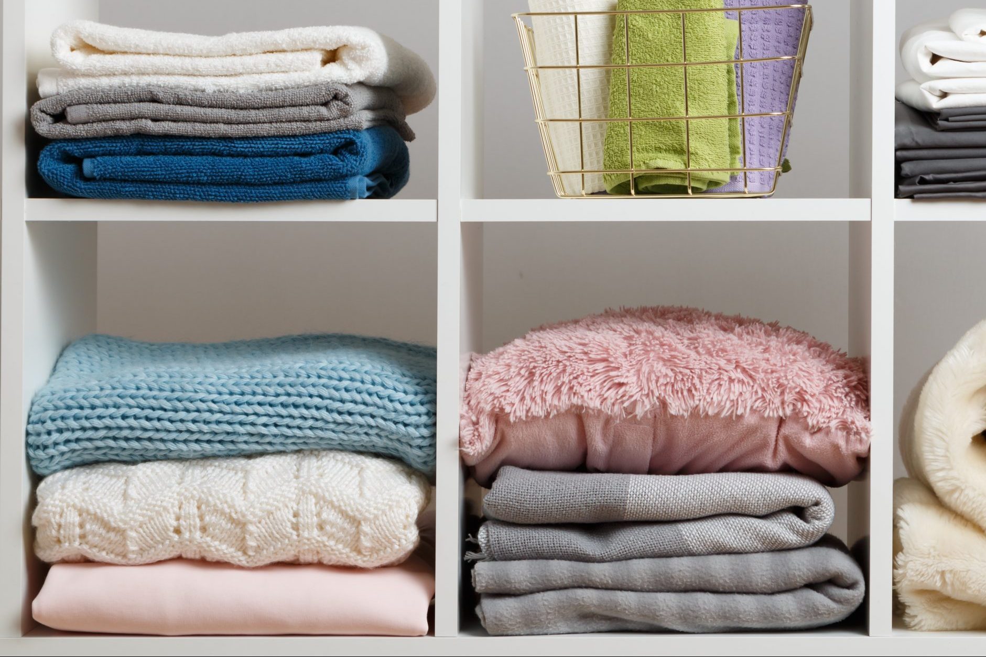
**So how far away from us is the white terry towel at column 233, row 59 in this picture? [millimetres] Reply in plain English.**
Close to 1179 mm.

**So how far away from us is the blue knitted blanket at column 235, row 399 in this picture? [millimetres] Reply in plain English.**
Looks like 1183 mm.

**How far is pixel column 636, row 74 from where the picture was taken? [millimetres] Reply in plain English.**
I'd estimate 1187 mm.

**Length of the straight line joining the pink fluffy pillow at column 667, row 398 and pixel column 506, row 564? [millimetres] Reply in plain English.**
About 188 mm, straight-line.

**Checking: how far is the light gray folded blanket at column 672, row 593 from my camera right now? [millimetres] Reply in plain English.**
Depth: 1170 mm.

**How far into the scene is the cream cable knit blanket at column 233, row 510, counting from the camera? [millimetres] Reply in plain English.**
Approximately 1165 mm.

